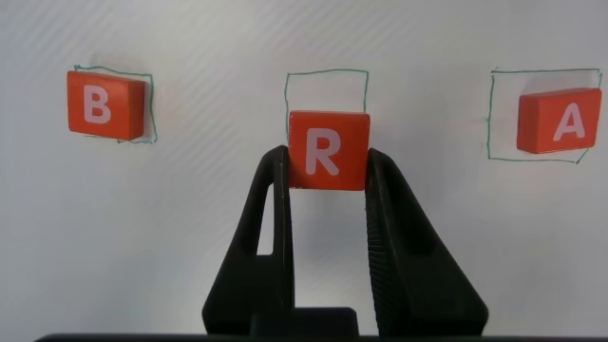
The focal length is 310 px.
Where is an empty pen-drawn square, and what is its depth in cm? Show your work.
Pixel: (327, 87)
Edge pixels: (285, 103), (366, 96)
Size in the image = sqrt((366 - 285)**2 + (103 - 96)**2) = 81 px
Actual size ~ 4.2 cm
Distance from the camera = focal length * actual size / size in the image = 310 * 4.2 / 81 = 16.1 cm
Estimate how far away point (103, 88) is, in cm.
14.5
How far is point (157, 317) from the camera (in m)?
0.197
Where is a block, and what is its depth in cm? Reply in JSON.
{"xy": [561, 121], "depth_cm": 15.0}
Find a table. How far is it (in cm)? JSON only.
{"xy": [190, 218], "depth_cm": 17.9}
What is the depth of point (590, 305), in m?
0.199
